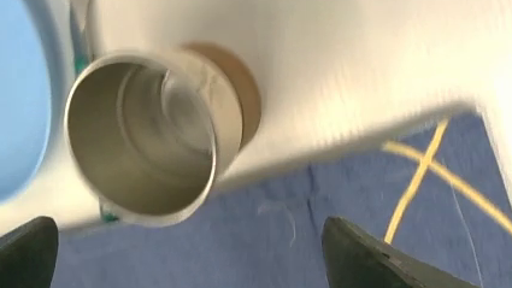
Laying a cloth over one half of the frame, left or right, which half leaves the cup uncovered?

Right.

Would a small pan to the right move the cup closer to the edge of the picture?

Yes.

